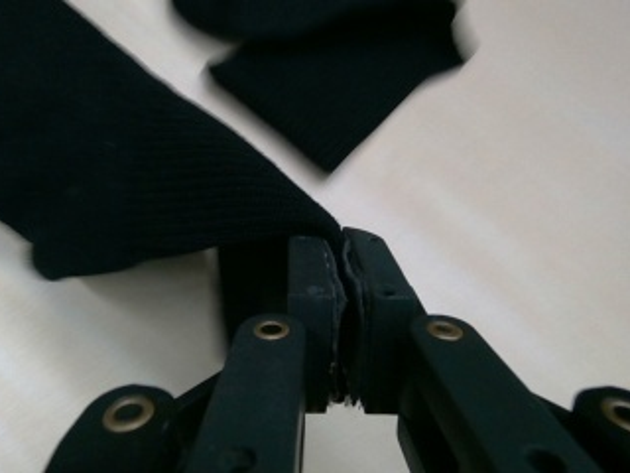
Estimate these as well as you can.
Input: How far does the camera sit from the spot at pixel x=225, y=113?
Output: That's 19.3 cm.
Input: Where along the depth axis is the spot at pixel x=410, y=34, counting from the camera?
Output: Maybe 24.2 cm.
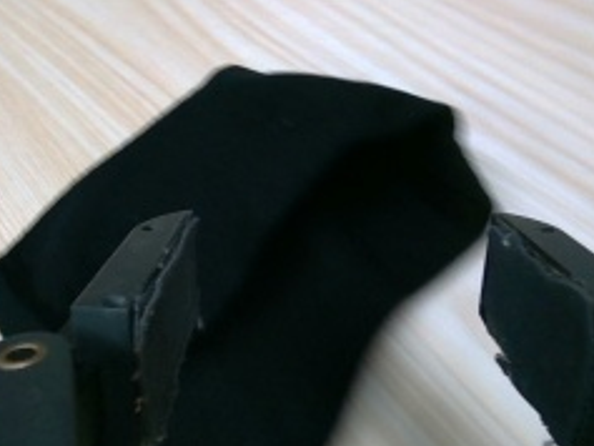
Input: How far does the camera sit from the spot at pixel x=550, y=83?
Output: That's 17.9 cm.
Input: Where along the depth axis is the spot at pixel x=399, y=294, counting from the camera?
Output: Maybe 15.8 cm.
